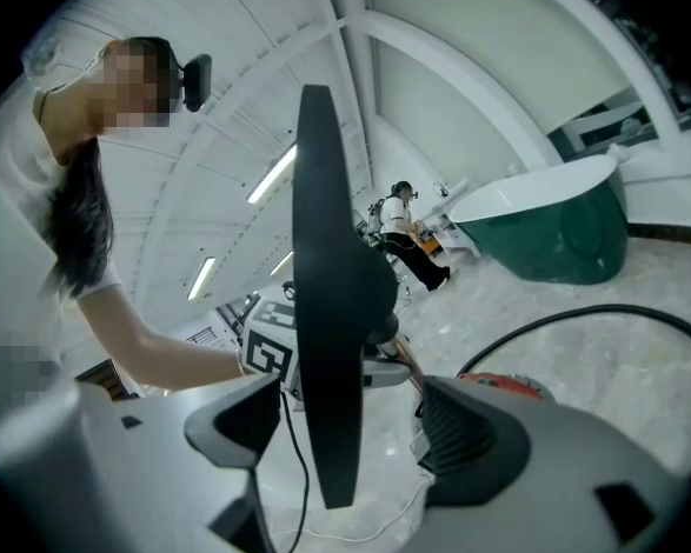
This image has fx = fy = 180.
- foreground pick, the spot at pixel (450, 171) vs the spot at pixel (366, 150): the spot at pixel (450, 171)
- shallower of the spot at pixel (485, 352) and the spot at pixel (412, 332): the spot at pixel (485, 352)
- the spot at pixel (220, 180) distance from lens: 193 cm
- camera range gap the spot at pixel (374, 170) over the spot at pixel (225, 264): 64 cm
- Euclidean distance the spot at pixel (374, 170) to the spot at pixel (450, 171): 276 cm
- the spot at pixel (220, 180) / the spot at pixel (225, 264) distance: 223 cm
